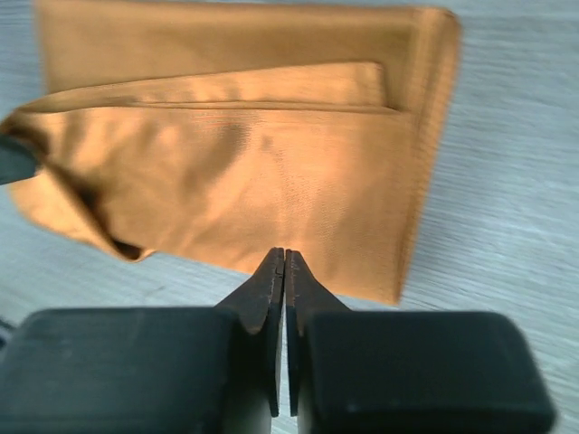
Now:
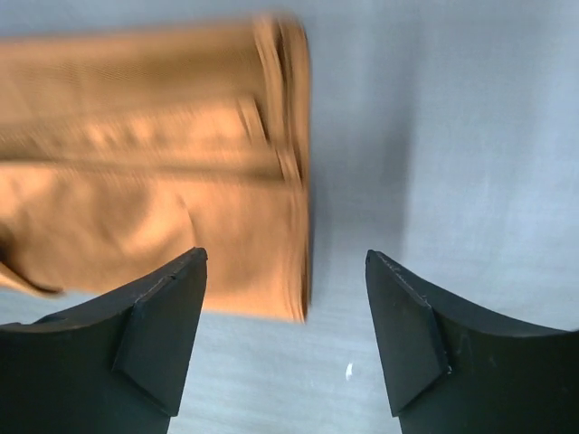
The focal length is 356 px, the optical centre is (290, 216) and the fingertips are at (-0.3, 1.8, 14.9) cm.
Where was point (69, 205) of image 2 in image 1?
[155, 152]
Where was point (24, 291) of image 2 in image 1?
[102, 247]
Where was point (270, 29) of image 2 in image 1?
[429, 11]
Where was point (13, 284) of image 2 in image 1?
[92, 238]
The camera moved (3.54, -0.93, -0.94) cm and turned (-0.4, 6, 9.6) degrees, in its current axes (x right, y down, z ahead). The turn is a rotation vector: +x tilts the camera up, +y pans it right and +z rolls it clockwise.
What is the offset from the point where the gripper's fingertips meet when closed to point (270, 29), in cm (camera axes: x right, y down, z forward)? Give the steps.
In image 1: (429, 11)
Lens distortion: small
With the camera's turn undone = (429, 11) rotated by (0.4, -6, -9.6) degrees = (353, -3)
Parallax in x = 353 - 270 = 83 px
Pixels from centre = 353 - 290 = 63 px
Depth = (focal length · move right - pixels from centre · move ahead) / parallax = (356 · 3.54 - 63 · (-0.94)) / 83 = (1260.24 - (-59.22)) / 83 = 1319.46 / 83 = 15.9 cm
Right of the camera = (x - centre x) · depth / focal length = (270 - 290) · 15.9 / 356 = -0.9 cm
Down from the camera = (y - centre y) · depth / focal length = (29 - 216) · 15.9 / 356 = -8.4 cm
Offset = (right, down, depth) - fingertips = (-0.9, -8.4, 15.9) - (-0.3, 1.8, 14.9) = (-0.6, -10.2, 1.0) cm
Between the fingers? no
